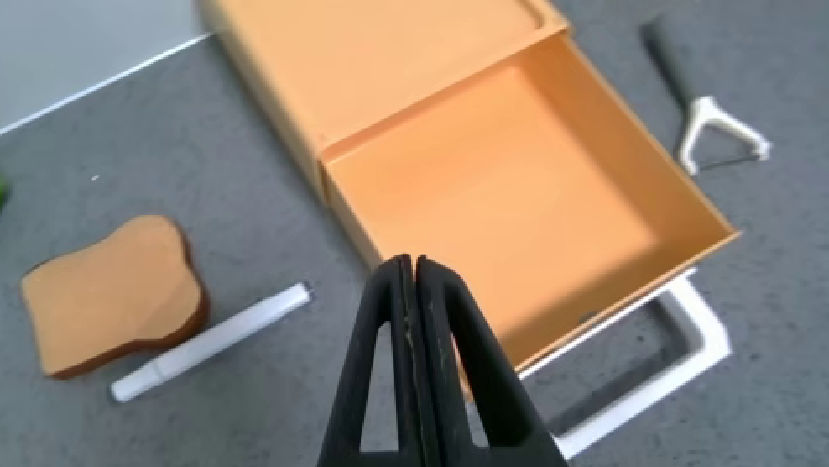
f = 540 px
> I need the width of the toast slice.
Maybe 11.2 cm.
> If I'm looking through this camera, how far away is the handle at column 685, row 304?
It's about 33.7 cm away.
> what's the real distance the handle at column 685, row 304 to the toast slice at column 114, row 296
I'd say 37.0 cm.
